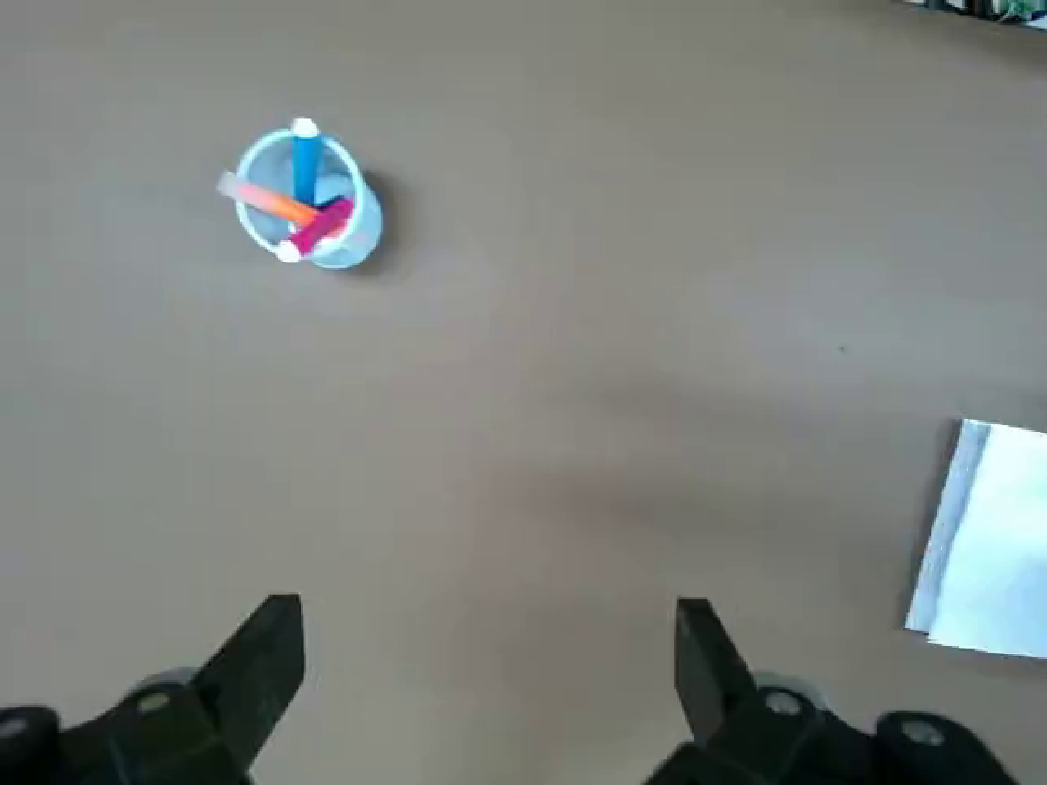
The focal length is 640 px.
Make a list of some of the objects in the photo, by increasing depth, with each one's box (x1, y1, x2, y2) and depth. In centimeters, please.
blue marker: [291, 118, 322, 206]; 43.0 cm
pink marker: [276, 198, 353, 263]; 43.2 cm
orange marker: [218, 172, 319, 226]; 43.5 cm
light blue cup: [234, 129, 383, 270]; 45.8 cm

